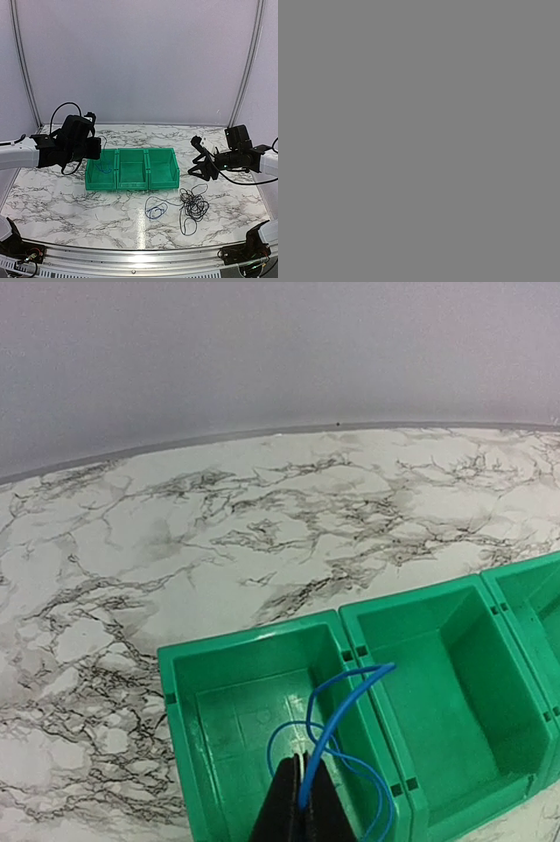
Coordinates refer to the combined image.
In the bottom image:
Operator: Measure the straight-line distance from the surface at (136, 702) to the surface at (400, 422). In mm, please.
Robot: 502
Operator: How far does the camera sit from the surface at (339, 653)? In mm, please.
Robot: 240
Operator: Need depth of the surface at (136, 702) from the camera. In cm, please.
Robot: 29.2
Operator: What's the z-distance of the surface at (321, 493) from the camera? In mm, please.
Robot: 433
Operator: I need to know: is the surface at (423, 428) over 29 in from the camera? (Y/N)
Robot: N
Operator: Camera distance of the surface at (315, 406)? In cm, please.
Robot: 50.2
